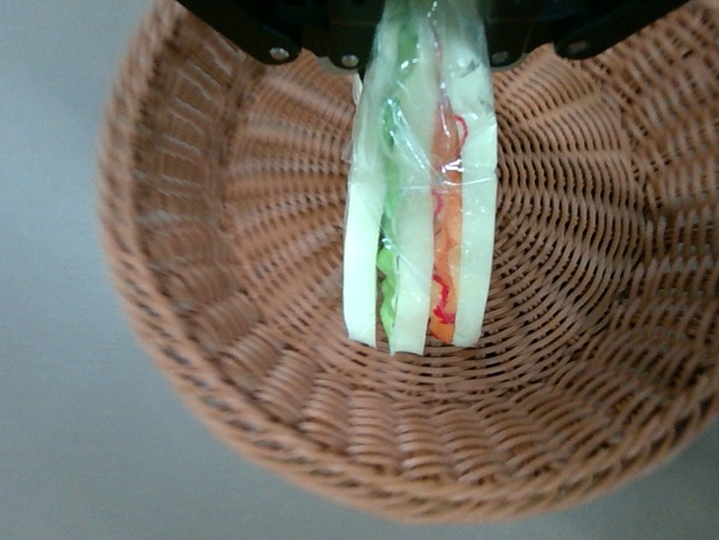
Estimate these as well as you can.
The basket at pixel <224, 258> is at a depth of 0.209 m.
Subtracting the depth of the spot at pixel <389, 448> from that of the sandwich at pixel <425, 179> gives -0.029 m.
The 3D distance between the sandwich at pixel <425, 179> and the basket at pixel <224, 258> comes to 0.112 m.
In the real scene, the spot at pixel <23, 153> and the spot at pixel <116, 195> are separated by 0.115 m, point to point.
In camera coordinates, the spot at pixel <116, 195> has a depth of 0.176 m.
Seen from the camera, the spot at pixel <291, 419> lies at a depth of 0.168 m.
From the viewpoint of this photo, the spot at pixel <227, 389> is 0.163 m away.
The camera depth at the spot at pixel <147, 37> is 0.190 m.
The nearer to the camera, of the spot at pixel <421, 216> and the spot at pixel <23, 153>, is the spot at pixel <421, 216>.
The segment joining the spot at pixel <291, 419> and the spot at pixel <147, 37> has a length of 0.174 m.
